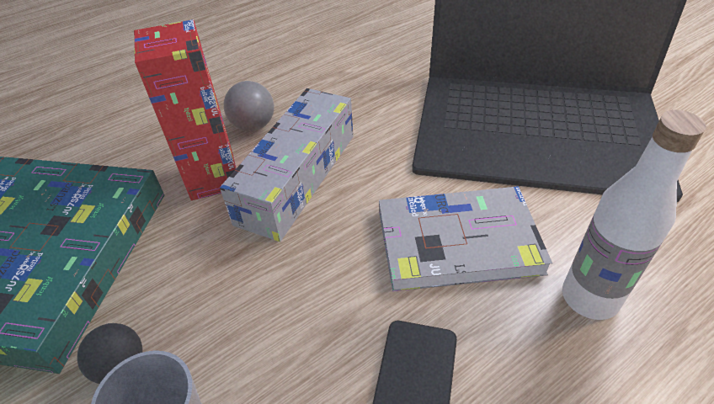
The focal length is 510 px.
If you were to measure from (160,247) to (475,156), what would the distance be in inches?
16.51

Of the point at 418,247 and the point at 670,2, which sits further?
the point at 670,2

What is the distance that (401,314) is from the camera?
0.537m

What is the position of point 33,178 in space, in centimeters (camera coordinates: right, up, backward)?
(-40.6, 2.9, -63.7)

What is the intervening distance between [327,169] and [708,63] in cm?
65.8

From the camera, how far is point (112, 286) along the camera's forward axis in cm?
57.7

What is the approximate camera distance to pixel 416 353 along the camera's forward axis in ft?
1.630

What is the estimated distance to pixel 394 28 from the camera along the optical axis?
95.6cm

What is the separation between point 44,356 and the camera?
0.482 meters

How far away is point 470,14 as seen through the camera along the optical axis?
74.6cm

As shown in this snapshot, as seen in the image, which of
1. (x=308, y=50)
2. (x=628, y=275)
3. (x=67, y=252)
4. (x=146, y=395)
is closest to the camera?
(x=146, y=395)

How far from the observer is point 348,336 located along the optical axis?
1.711 feet

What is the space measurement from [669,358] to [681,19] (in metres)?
0.719

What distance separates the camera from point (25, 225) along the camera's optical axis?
58.3 cm

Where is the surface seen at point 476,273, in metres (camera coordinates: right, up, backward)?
(0.129, -0.077, -0.548)

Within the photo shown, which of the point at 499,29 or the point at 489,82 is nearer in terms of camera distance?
the point at 499,29

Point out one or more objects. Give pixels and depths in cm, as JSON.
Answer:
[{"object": "box", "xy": [185, 104], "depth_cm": 56.6}, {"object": "book", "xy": [460, 239], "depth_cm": 57.4}, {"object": "ball", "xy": [106, 349], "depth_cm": 46.3}, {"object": "bottle", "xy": [631, 220], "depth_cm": 42.2}]

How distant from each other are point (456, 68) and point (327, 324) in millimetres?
471
